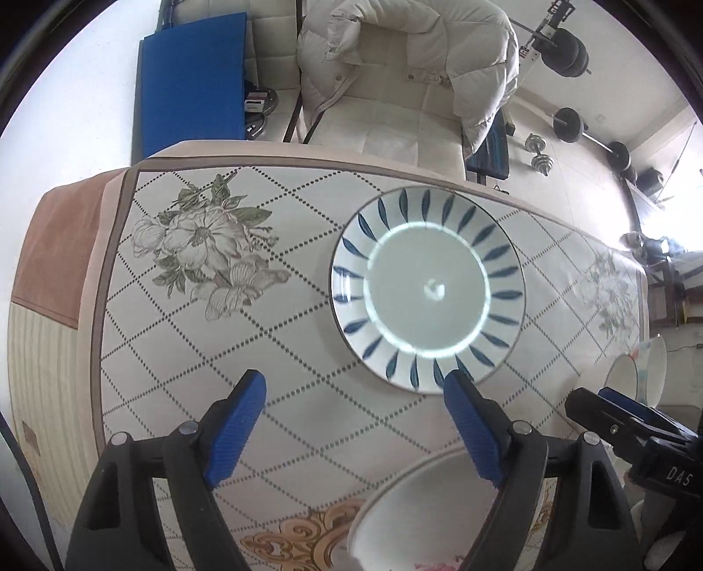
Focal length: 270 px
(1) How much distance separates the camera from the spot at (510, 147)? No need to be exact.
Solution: The camera is 45 inches from the spot at (510, 147).
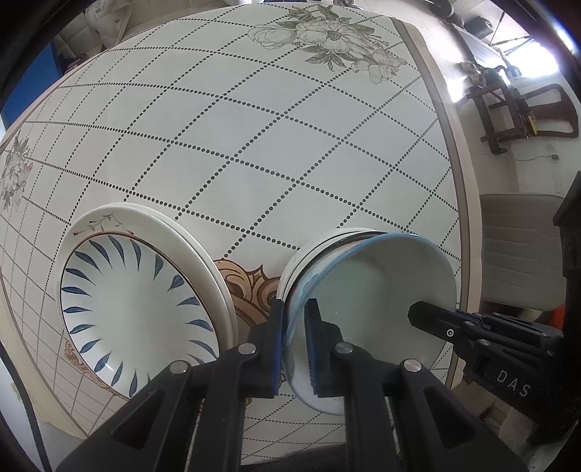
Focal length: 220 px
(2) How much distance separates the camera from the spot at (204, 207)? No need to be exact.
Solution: The camera is 7 inches from the spot at (204, 207).
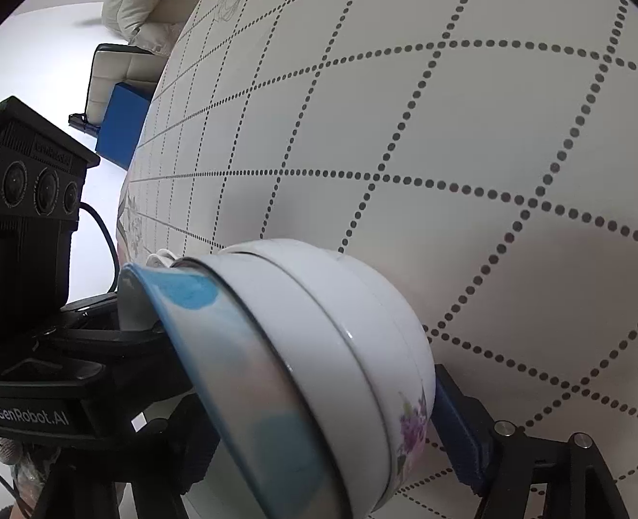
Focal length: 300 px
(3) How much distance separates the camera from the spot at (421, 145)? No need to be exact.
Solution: The camera is 4 inches from the spot at (421, 145).
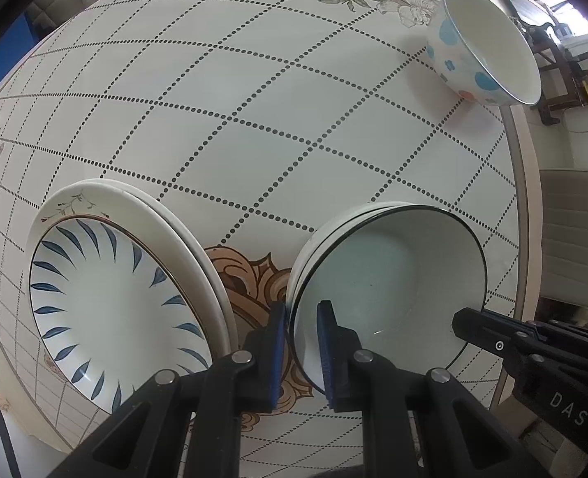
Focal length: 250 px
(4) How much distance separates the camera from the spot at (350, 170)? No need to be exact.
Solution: The camera is 7 inches from the spot at (350, 170).
